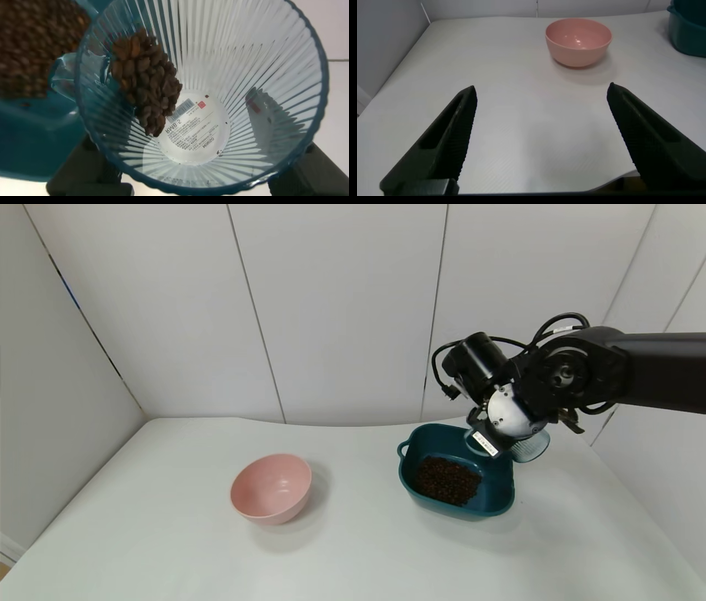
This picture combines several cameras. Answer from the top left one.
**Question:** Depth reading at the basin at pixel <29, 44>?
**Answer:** approx. 19.0 cm

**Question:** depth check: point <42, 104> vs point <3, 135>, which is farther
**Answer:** point <42, 104>

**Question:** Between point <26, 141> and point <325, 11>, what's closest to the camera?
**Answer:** point <26, 141>

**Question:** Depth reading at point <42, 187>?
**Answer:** approx. 23.2 cm

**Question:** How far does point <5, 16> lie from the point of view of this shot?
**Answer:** approx. 17.7 cm

